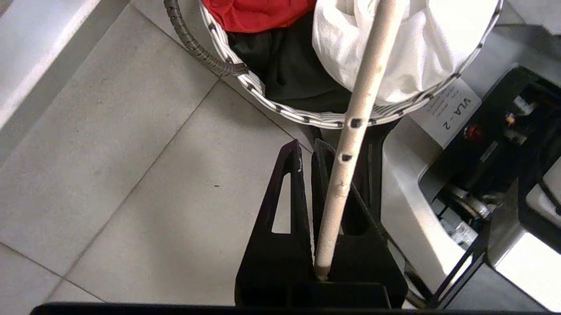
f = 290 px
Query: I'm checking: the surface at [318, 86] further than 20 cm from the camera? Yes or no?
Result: Yes.
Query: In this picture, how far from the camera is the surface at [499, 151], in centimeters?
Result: The surface at [499, 151] sits about 49.7 cm away.
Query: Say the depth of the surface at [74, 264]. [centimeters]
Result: Approximately 66.9 cm.
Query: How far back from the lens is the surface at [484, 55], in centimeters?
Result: About 45.5 cm from the camera.
